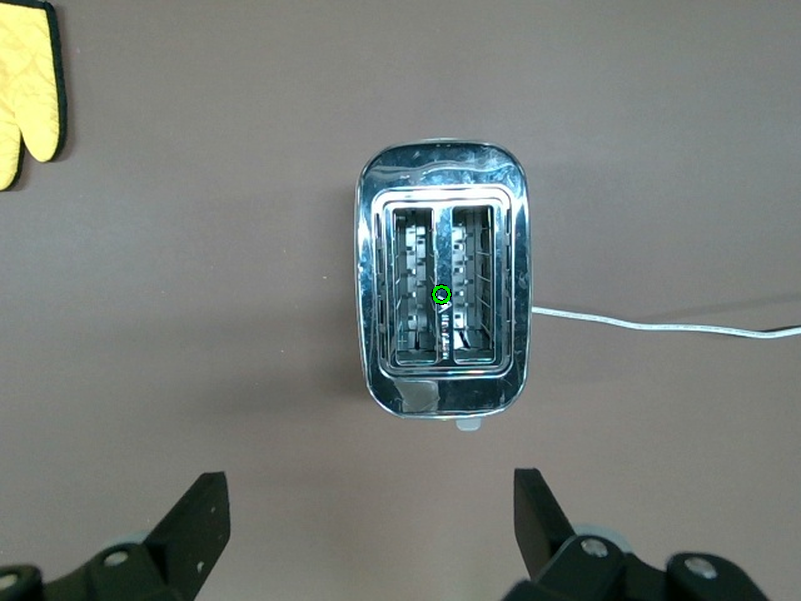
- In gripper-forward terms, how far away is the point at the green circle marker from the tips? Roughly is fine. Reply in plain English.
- The point at the green circle marker is 27 cm ahead.
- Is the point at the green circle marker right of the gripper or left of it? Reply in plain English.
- Looks like right.
